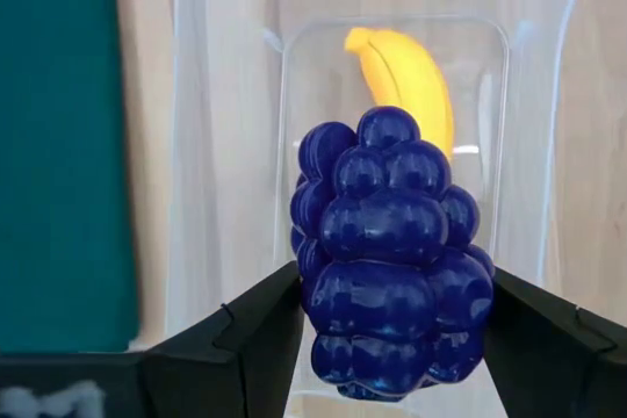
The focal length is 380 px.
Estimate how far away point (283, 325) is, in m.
0.080
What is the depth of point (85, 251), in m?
0.222
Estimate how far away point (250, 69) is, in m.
0.217
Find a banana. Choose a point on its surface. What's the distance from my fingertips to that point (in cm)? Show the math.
Where the fingertips would meet: at (385, 274), depth: about 10.9 cm
Banana: at (402, 74), depth: about 16.6 cm
Ahead = object depth - fingertip depth = 16.6 - 10.9 = 5.7 cm
Right of the fingertips: about 1.3 cm
Down from the fingertips: about -7.8 cm
Straight-line distance = sqrt(ahead^2 + right^2 + down^2) = sqrt(5.7^2 + 1.3^2 + (-7.8)^2) = 9.7 cm
